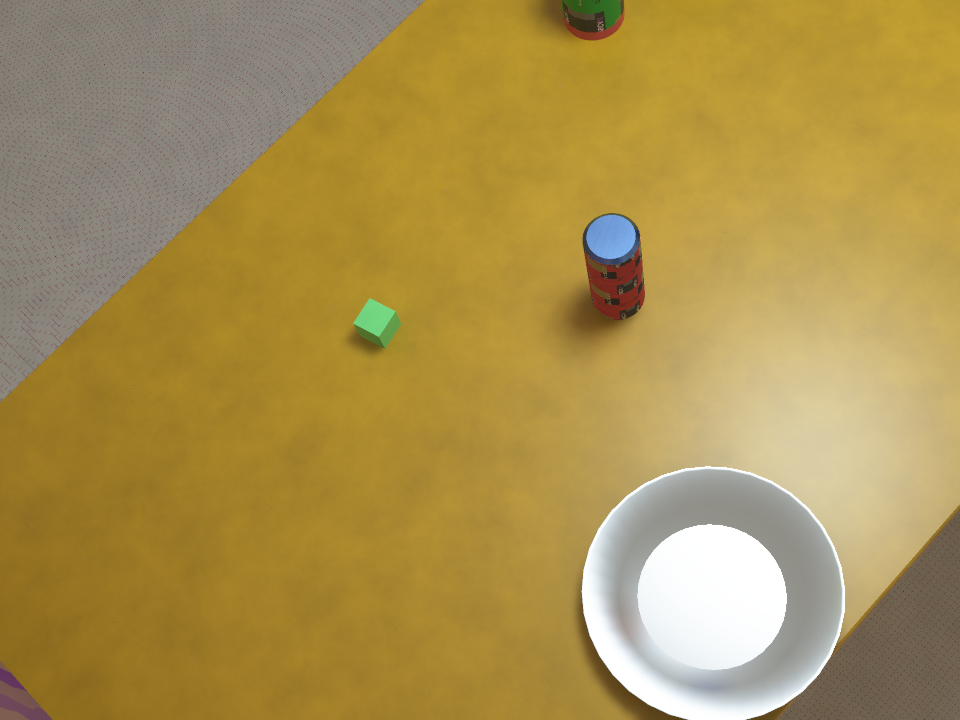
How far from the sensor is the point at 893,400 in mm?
1399

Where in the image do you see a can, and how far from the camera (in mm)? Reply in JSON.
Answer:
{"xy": [614, 265], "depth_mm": 1349}

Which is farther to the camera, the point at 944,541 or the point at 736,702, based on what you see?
the point at 944,541

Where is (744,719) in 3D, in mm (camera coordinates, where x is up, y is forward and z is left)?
(-312, 1284, -229)

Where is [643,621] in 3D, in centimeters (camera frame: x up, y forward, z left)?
(-23.8, 134.9, -14.9)

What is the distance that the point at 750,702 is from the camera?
1.29 m

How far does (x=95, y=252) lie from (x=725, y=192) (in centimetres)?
146.5

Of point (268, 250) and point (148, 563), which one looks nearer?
point (148, 563)

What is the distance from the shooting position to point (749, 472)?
1.39 m

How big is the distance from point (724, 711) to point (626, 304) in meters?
0.39

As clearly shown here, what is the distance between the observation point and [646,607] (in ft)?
4.44

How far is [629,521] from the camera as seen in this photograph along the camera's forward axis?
1.37m

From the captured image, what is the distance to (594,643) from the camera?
52.22 inches

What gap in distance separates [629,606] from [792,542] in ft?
0.52

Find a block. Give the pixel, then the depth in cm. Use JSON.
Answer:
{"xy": [377, 323], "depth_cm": 146.8}

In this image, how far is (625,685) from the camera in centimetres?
130.9

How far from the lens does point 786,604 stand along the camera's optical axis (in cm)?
133.7

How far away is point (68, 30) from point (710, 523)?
1.93 meters
